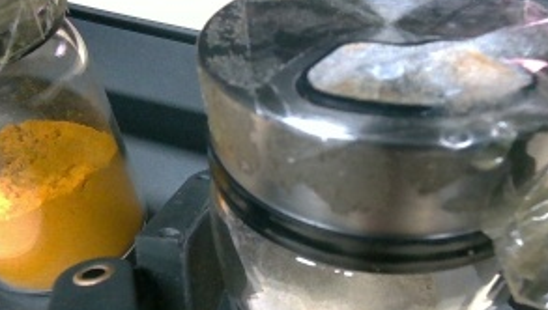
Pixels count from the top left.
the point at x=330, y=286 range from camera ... 5.8cm.
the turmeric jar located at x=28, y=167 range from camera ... 11.9cm.
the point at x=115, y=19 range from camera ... 29.0cm.
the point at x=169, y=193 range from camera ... 18.4cm.
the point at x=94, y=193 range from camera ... 13.8cm.
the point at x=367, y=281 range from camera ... 5.6cm.
